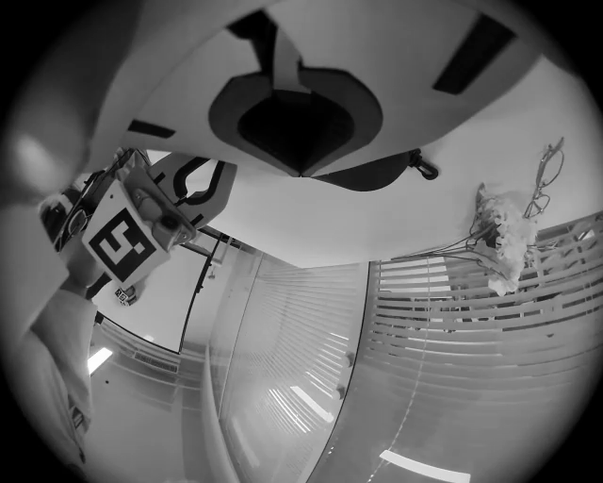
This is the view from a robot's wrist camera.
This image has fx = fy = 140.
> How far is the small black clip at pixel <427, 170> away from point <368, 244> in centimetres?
21.3 centimeters
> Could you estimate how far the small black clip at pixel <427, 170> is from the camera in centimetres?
12.6 centimeters
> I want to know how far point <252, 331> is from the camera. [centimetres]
88.4 centimeters
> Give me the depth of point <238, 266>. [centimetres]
211.2 centimeters
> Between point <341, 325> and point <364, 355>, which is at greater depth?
Point <341, 325>
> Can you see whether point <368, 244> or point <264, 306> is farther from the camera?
Point <264, 306>
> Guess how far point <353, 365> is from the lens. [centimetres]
29.7 centimeters
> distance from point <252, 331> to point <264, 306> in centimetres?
22.3 centimeters
